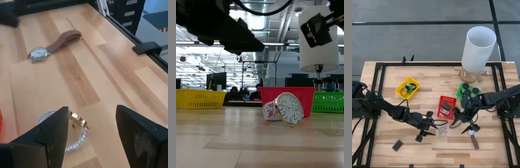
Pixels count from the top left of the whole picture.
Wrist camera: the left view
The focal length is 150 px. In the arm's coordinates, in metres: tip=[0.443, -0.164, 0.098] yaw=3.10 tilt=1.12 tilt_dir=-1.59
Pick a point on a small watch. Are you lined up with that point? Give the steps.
Small watch: at (72, 127)
Spot straight below the gripper: (92, 159)
Error right in the picture ≈ -0.027 m
Error up in the picture ≈ 0.044 m
Picture right, in the arm's axes = (cos(yaw), sin(yaw)) = (cos(3.10), sin(3.10)) = (-0.999, 0.042)
Picture up, in the arm's axes = (-sin(yaw), cos(yaw)) = (-0.042, -0.999)
Move = error right × picture right + error up × picture up = -0.027 × (-0.999, 0.042) + 0.044 × (-0.042, -0.999) = (0.025, -0.045) m
Target = tip + move = (0.443, -0.164) + (0.025, -0.045) = (0.468, -0.209) m
Distance to move = √(0.025² + (-0.045)²) = 0.051 m
Lined up (within 0.02 m)? 0.051 ≥ 0.02, so no
